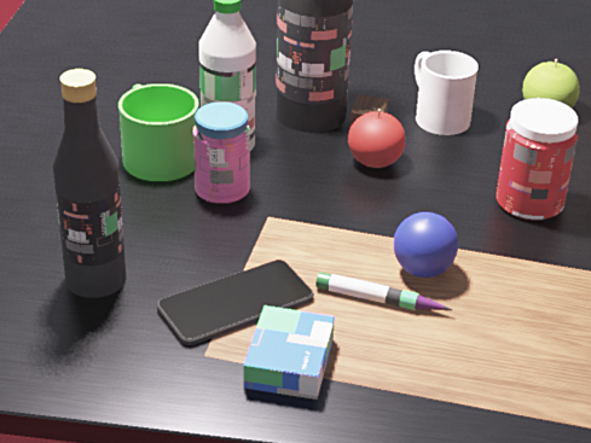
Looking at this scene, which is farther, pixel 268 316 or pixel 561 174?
pixel 561 174

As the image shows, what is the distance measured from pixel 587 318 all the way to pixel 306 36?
45.9cm

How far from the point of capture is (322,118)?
143.0 centimetres

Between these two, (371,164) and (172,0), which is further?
(172,0)

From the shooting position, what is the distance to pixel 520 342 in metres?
1.141

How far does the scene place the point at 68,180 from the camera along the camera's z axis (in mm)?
1100

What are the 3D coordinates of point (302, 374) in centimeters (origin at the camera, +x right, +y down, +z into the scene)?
(0.7, 13.7, 105.8)

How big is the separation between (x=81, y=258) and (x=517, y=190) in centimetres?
47.2

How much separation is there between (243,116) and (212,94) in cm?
8.9

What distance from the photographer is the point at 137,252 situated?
124.0cm

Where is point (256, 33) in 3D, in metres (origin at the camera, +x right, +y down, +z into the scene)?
(-0.054, -0.261, 1.645)

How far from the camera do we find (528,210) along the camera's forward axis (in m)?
1.291

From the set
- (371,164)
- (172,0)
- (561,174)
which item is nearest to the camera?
(561,174)

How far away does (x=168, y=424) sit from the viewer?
104.5cm

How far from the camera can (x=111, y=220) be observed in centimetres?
113.8

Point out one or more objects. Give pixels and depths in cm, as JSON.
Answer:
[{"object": "box", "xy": [289, 353], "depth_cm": 107.9}, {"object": "ball", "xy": [426, 245], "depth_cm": 117.4}, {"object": "marker", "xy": [376, 292], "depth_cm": 117.5}]

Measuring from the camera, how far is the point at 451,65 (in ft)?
4.785

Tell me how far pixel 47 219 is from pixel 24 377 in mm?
243
